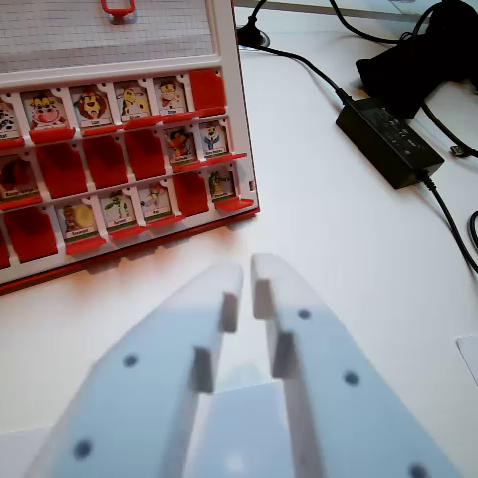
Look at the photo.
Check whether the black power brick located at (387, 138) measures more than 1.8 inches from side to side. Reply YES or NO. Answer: YES.
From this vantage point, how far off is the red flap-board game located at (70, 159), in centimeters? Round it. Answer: The camera is 25 centimeters from the red flap-board game located at (70, 159).
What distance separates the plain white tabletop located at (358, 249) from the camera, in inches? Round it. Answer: Estimated at 13 inches.
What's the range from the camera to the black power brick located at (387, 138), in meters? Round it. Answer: Close to 0.39 meters.
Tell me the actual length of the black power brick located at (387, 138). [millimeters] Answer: It comes to about 124 millimeters.
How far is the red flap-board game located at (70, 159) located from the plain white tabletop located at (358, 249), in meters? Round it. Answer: Roughly 0.27 meters in a straight line.
